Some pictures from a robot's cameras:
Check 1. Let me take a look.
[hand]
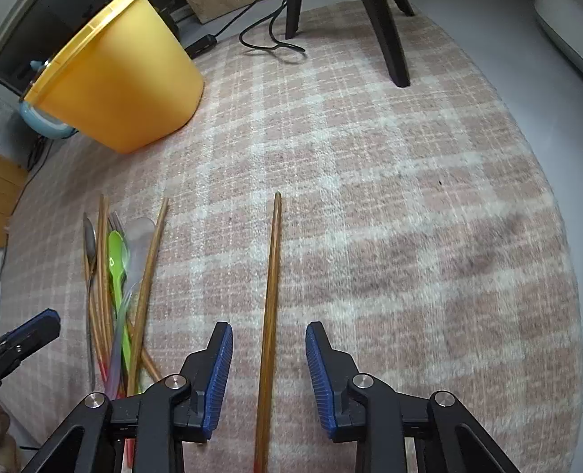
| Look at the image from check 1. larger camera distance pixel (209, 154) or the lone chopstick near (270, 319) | pixel (209, 154) |
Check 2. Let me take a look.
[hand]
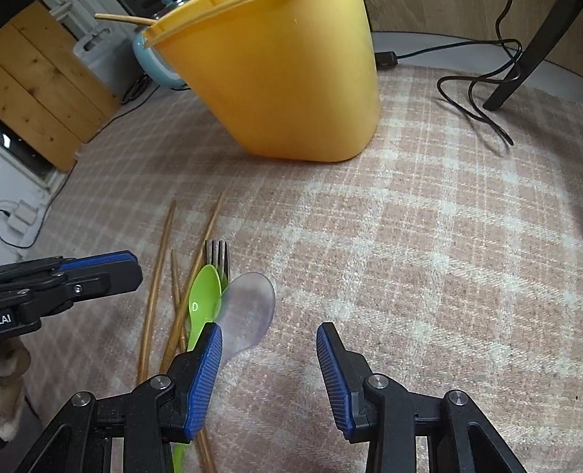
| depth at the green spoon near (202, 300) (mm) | 169 |
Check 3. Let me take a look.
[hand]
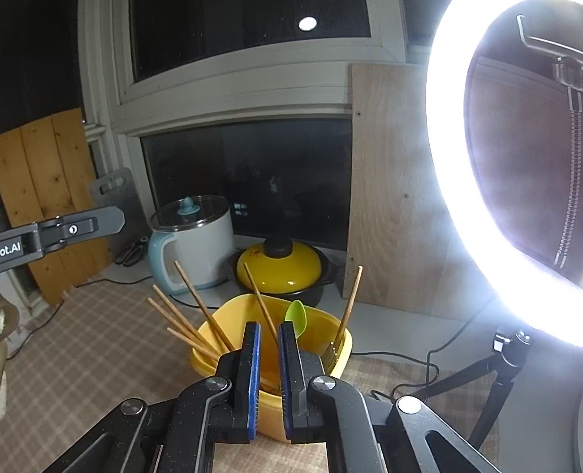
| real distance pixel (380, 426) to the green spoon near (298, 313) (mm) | 221 |
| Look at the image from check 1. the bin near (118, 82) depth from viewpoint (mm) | 170 |
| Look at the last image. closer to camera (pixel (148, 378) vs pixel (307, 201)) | pixel (148, 378) |
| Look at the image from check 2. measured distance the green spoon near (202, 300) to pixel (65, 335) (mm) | 215 |
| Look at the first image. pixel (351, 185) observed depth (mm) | 164 |
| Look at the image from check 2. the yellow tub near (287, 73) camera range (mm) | 138 |
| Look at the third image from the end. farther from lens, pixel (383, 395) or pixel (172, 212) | pixel (172, 212) |
